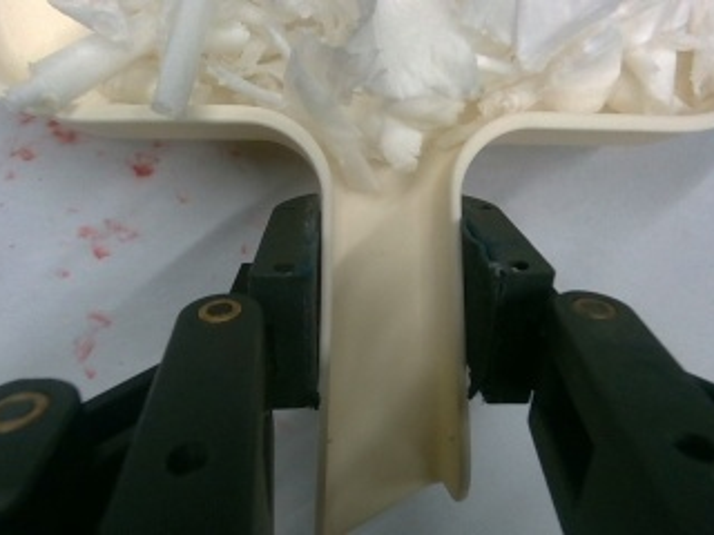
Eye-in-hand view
> Do you think the point at column 114, row 154 or the cream dustpan @ column 391, row 357 is closer to the camera?
The cream dustpan @ column 391, row 357
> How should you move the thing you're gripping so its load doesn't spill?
Slowly, keeping it level
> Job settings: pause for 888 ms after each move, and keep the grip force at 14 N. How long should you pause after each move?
I should pause for 888 ms after each move.
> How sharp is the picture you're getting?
It's a bit soft and grainy, but the main shapes are clear.
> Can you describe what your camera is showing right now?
My dark gripper jaws are holding the handle of a cream dustpan loaded with crumpled white scraps, above a white surface with red specks on it.
